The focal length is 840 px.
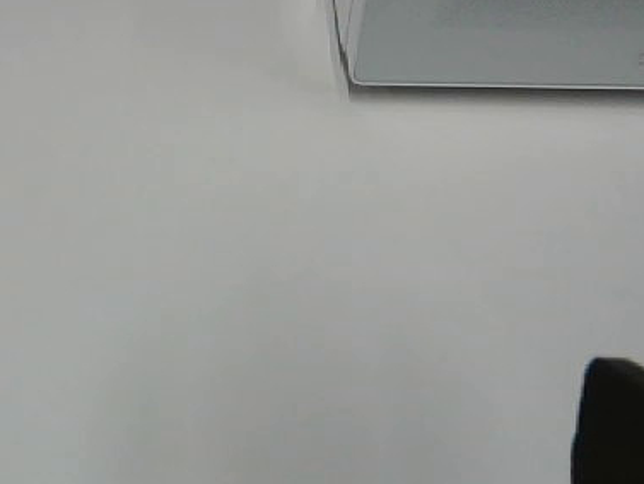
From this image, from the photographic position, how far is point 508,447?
394 millimetres

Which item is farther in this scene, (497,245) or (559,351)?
(497,245)

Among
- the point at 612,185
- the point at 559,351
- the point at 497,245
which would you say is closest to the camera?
the point at 559,351

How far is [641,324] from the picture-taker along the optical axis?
446 mm

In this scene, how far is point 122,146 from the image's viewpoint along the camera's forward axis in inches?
19.17

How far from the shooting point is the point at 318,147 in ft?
1.65

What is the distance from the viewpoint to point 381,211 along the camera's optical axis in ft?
1.56

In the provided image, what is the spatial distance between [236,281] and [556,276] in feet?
0.55

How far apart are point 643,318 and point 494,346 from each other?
0.08 meters

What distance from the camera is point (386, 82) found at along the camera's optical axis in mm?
527

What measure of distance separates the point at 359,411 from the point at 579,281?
14.5cm

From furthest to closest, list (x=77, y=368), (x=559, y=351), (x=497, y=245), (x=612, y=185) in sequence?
(x=612, y=185)
(x=497, y=245)
(x=559, y=351)
(x=77, y=368)

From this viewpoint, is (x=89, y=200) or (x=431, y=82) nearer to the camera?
(x=89, y=200)

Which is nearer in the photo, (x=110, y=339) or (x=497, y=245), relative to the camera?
(x=110, y=339)

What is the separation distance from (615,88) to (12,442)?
41.1 cm

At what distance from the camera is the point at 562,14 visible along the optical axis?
19.68 inches

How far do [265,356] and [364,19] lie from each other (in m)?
0.21

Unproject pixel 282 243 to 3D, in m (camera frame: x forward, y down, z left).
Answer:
(0.454, 0.001, 0.021)

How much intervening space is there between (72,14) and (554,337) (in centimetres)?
37.2

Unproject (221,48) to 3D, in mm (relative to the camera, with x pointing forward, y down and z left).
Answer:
(554, -129, 67)

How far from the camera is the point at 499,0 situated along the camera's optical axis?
1.599ft

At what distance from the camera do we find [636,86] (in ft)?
1.80

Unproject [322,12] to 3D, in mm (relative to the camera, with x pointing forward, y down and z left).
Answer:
(588, -161, 0)
